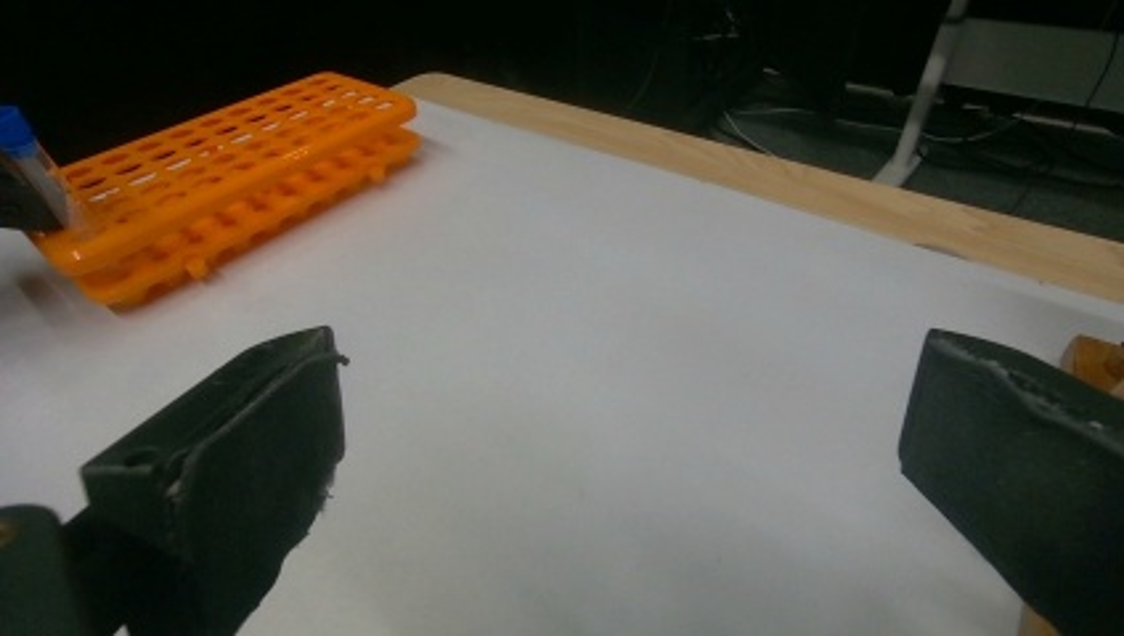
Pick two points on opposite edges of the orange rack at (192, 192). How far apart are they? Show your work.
Actual span ≈ 23.4 cm
Edges: (47, 257), (414, 111)
Apparent span = √((414 - 47)² + (257 - 111)²) = 395 px
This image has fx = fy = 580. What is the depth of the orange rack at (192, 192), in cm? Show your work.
Distance = focal length · actual span / apparent span = 580 · 23.4 / 395 = 34.4 cm
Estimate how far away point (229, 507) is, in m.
0.06
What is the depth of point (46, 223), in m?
0.30
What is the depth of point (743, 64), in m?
1.87
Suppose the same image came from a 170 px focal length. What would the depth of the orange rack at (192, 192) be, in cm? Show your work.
Distance = focal length · actual span / apparent span = 170 · 23.4 / 395 = 10.1 cm
